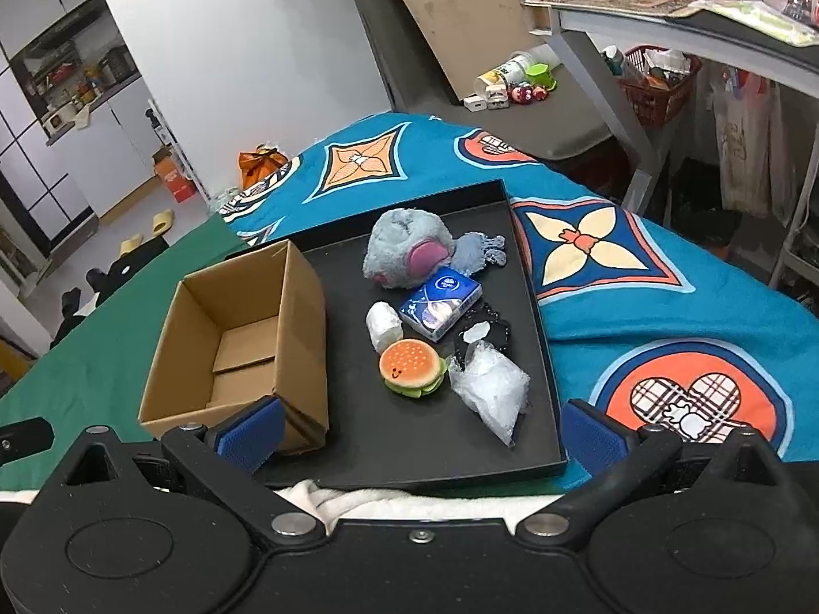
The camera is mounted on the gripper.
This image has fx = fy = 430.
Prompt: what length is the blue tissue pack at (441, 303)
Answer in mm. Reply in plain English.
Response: Physically, the blue tissue pack at (441, 303) is about 72 millimetres in length.

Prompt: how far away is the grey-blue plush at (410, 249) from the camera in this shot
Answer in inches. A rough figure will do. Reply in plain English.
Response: The grey-blue plush at (410, 249) lies at roughly 16 inches from the camera.

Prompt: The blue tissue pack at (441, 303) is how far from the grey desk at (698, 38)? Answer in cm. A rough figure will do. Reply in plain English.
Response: A string stretched from the grey desk at (698, 38) to the blue tissue pack at (441, 303) would measure 35 centimetres.

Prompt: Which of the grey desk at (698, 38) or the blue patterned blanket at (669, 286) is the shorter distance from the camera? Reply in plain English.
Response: Of the blue patterned blanket at (669, 286) and the grey desk at (698, 38), the one nearer the lens is the grey desk.

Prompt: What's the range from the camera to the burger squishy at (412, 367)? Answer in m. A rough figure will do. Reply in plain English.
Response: The burger squishy at (412, 367) has a depth from the camera of 0.35 metres.

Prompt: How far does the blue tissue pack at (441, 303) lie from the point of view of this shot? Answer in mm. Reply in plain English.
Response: Relative to the camera, the blue tissue pack at (441, 303) sits at a depth of 397 millimetres.

